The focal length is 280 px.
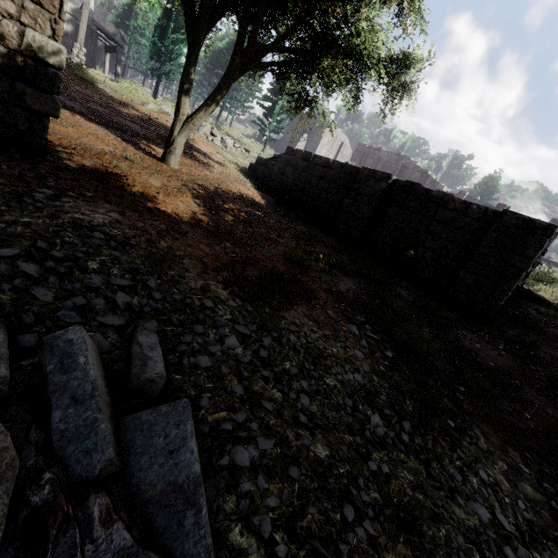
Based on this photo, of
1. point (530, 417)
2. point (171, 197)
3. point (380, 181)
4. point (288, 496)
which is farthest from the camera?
point (380, 181)

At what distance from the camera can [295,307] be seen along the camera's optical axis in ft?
16.7

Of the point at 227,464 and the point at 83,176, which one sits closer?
the point at 227,464

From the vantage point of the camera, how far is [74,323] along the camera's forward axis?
2.79 m

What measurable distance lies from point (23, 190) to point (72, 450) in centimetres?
432

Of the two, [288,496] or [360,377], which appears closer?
[288,496]

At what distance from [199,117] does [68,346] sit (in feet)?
27.8

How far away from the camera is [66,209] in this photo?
4307mm

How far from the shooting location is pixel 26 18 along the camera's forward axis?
15.4 feet

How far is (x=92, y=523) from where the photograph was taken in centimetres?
144

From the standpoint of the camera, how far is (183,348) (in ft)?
10.1

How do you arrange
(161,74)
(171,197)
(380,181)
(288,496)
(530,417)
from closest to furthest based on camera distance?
(288,496), (530,417), (171,197), (380,181), (161,74)

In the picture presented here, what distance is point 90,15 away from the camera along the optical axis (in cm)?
2383

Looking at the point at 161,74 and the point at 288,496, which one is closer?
the point at 288,496

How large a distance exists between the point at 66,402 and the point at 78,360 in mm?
289

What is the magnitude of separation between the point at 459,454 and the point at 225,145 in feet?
65.3

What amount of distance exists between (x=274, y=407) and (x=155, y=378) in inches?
49.7

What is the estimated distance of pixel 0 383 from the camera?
176 cm

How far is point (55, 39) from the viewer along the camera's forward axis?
16.4 ft

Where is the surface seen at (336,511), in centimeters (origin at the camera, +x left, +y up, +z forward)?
(-48, -192, 233)

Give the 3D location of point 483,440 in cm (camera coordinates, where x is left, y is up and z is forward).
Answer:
(-283, -224, 390)

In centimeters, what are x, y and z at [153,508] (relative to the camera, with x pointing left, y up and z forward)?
(79, -144, 176)

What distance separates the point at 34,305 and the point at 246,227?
5597mm
